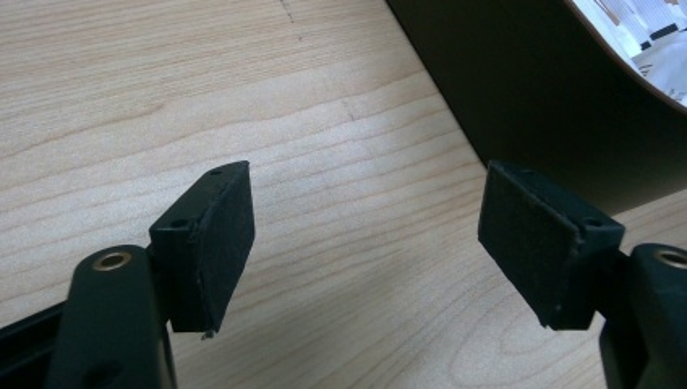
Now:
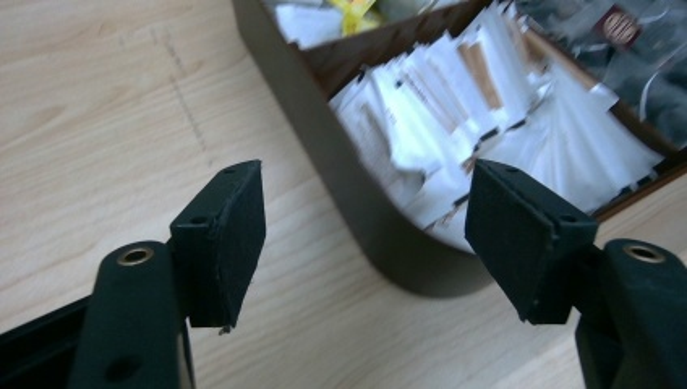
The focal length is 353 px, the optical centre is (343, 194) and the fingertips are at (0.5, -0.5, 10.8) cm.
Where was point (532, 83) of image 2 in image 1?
out of view
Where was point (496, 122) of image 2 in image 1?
[672, 20]
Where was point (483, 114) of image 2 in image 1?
[655, 10]
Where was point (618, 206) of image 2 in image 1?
out of view
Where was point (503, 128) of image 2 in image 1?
[679, 27]
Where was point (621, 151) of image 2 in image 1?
out of view
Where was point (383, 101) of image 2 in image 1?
out of view
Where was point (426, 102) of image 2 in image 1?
out of view
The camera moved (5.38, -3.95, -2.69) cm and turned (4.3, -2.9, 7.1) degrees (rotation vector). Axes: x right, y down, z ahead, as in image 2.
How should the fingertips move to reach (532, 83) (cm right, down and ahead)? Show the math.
Same point in image 1: out of view, so can't triangulate
Depth by eye ≈ 15.9 cm
Right of the camera = (x − centre x) × depth ÷ focal length = (532 − 343) × 15.9 ÷ 353 = 8.5 cm
Down from the camera = (y − centre y) × depth ÷ focal length = (83 − 194) × 15.9 ÷ 353 = -5.0 cm
Offset = (right, down, depth) − fingertips = (8.5, -5.0, 15.9) − (0.5, -0.5, 10.8) = (8.0, -4.5, 5.1) cm
Between the fingers? no
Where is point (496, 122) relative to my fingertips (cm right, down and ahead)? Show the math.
Same point in image 1: (672, 20)
Lens distortion: small
Corrected for the turn = (672, 20) rotated by (-4.3, 2.9, -7.1) degrees = (670, 4)
Parallax in x = 670 − 496 = 174 px
Pixels from centre = 670 − 343 = 327 px
Depth = (focal length × move right − pixels from centre × move ahead) ÷ parallax = (353 × 5.38 − 327 × (-2.69)) ÷ 174 = (1899.14 − (-879.63)) ÷ 174 = 2778.77 ÷ 174 = 16.0 cm
Right of the camera = (x − centre x) × depth ÷ focal length = (496 − 343) × 16.0 ÷ 353 = 6.9 cm
Down from the camera = (y − centre y) × depth ÷ focal length = (122 − 194) × 16.0 ÷ 353 = -3.3 cm
Offset = (right, down, depth) − fingertips = (6.9, -3.3, 16.0) − (0.5, -0.5, 10.8) = (6.4, -2.8, 5.2) cm
Between the fingers? no
